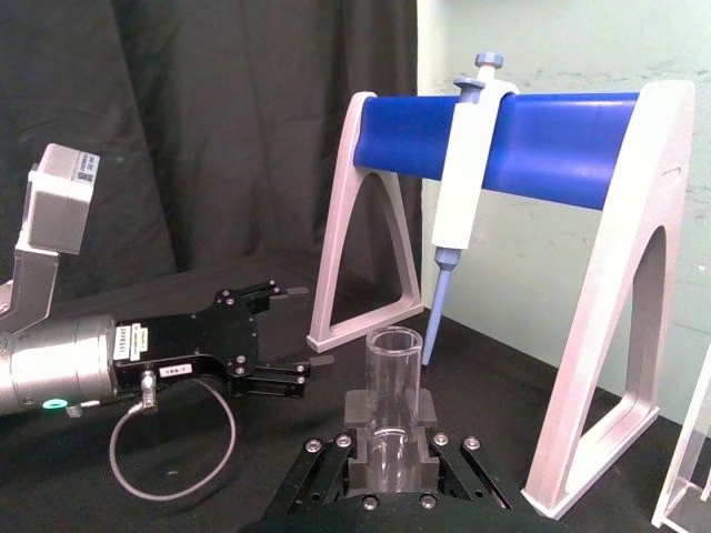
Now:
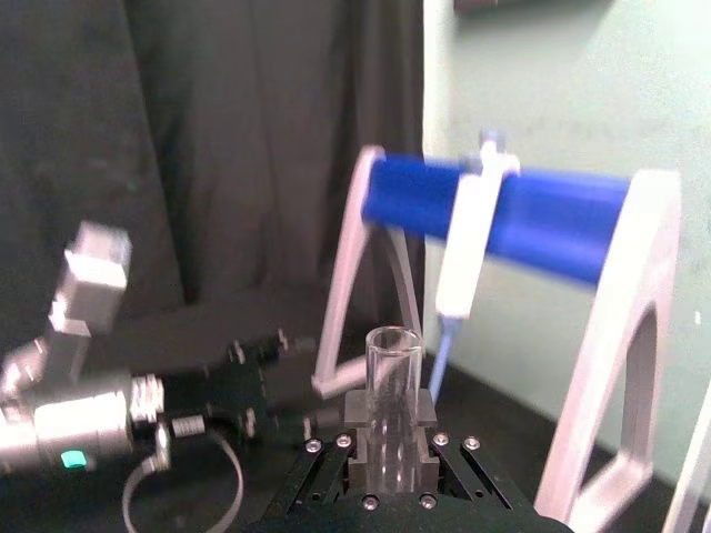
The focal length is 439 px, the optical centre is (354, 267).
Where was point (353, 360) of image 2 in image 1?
[350, 320]
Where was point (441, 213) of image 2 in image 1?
[437, 149]
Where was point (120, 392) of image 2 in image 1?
[103, 336]
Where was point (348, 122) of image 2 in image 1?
[339, 80]
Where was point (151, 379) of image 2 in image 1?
[136, 326]
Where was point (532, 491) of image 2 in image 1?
[534, 436]
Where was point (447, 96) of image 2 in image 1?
[441, 51]
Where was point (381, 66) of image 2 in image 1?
[373, 19]
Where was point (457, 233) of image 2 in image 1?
[452, 164]
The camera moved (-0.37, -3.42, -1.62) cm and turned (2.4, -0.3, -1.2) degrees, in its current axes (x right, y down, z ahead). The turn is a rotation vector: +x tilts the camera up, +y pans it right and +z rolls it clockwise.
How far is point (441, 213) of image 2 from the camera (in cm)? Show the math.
Match in image 1: (437, 149)
Lens distortion: small
Corrected for the turn = (437, 149) rotated by (-2.4, 0.3, 1.2) degrees = (441, 170)
Parallax in y = 170 - 213 = -43 px
Pixels from centre = 170 - 267 = -97 px
Depth = (focal length · move down - pixels from centre · move ahead) / parallax = (439 · (-3.42) - (-97) · (-1.62)) / (-43) = (-1501.38 - 157.14) / (-43) = -1658.52 / (-43) = 38.6 cm
